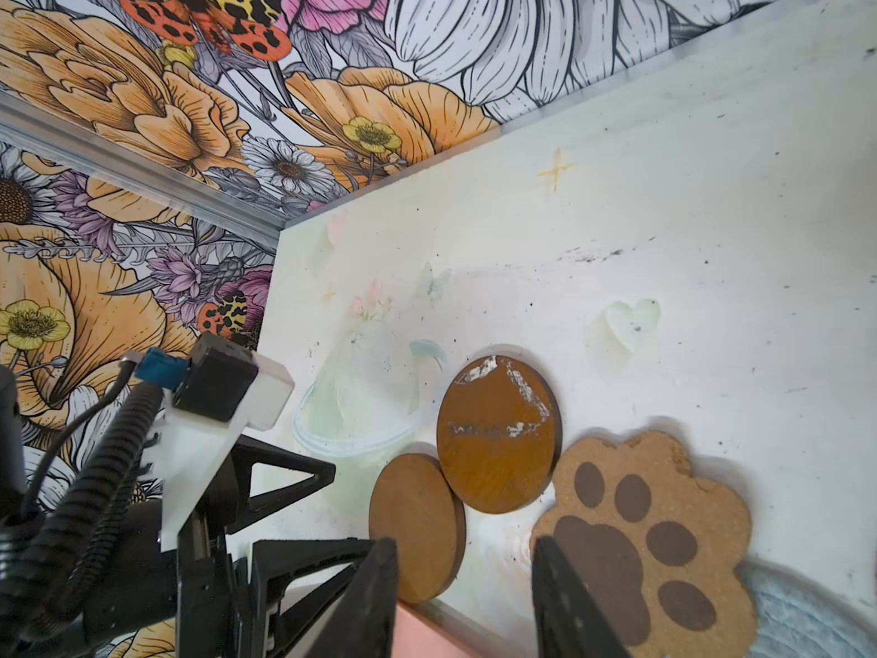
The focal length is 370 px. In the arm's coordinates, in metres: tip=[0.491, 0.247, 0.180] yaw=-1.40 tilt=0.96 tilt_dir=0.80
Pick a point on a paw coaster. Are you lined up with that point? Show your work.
Paw coaster: pixel (650, 529)
Going straight down, the gripper lands at: (646, 497)
Gap right in the image ≈ 0.000 m
Gap up in the image ≈ -0.015 m
Image right, in the arm's axes = (cos(yaw), sin(yaw)) = (cos(-1.40), sin(-1.40)) = (0.170, -0.985)
Image up, in the arm's axes = (-sin(yaw), cos(yaw)) = (0.985, 0.170)
Move = gap right × image right + gap up × image up = 0.000 × (0.170, -0.985) + (-0.015) × (0.985, 0.170) = (-0.015, -0.003) m
Goal = tip + move = (0.491, 0.247) + (-0.015, -0.003) = (0.476, 0.244) m
Length of the move = √((-0.015)² + (-0.003)²) = 0.015 m
Lined up (within 0.02 m)? 0.015 < 0.02, so yes
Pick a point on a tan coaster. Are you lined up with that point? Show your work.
Tan coaster: pixel (416, 510)
Going straight down, the gripper lands at: (646, 497)
Gap right in the image ≈ -0.181 m
Gap up in the image ≈ -0.024 m
Image right, in the arm's axes = (cos(yaw), sin(yaw)) = (cos(-1.40), sin(-1.40)) = (0.170, -0.985)
Image up, in the arm's axes = (-sin(yaw), cos(yaw)) = (0.985, 0.170)
Move = gap right × image right + gap up × image up = -0.181 × (0.170, -0.985) + (-0.024) × (0.985, 0.170) = (-0.054, 0.174) m
Goal = tip + move = (0.491, 0.247) + (-0.054, 0.174) = (0.437, 0.421) m
Length of the move = √((-0.054)² + 0.174²) = 0.182 m
Lined up (within 0.02 m)? 0.182 ≥ 0.02, so no
